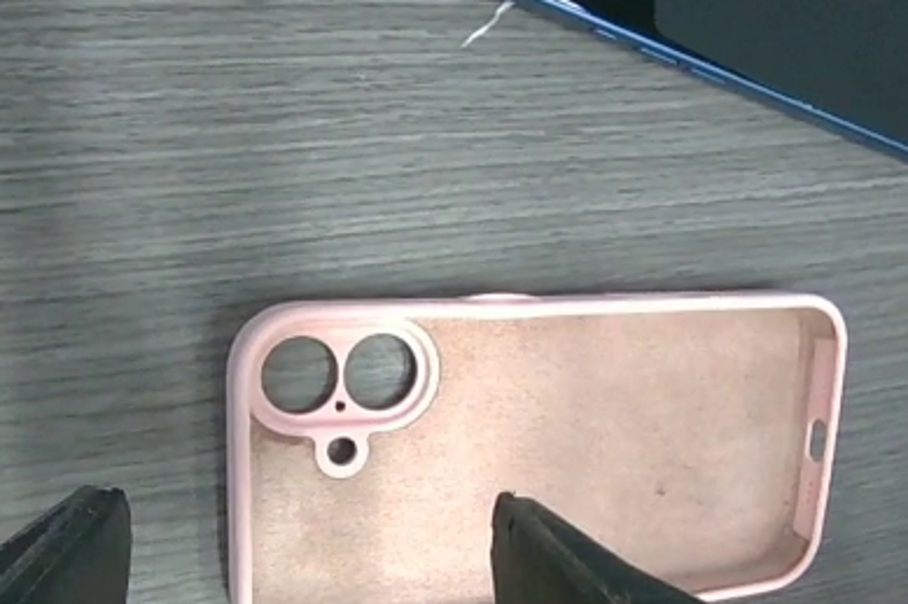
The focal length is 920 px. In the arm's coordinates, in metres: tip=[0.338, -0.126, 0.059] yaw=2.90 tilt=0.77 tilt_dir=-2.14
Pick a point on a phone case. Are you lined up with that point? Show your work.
Phone case: pixel (671, 418)
Spot straight below the gripper: (250, 457)
Error right in the image: about 0.105 m
Error up in the image: about 0.002 m
Image right, in the arm's axes = (cos(yaw), sin(yaw)) = (cos(2.90), sin(2.90)) = (-0.971, 0.239)
Image up, in the arm's axes = (-sin(yaw), cos(yaw)) = (-0.239, -0.971)
Move = error right * image right + error up * image up = 0.105 * (-0.971, 0.239) + 0.002 * (-0.239, -0.971) = (-0.102, 0.023) m
Goal = tip + move = (0.338, -0.126) + (-0.102, 0.023) = (0.236, -0.103) m
Distance to move = sqrt((-0.102)^2 + 0.023^2) = 0.105 m
Lined up (within 0.02 m)? 0.105 >= 0.02, so no
